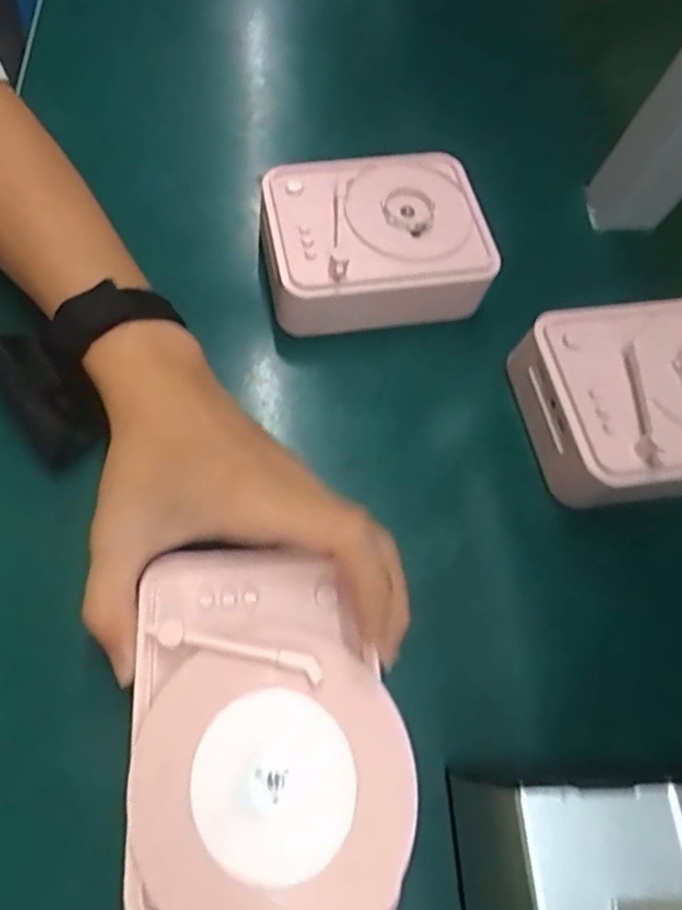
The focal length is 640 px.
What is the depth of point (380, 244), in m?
0.356
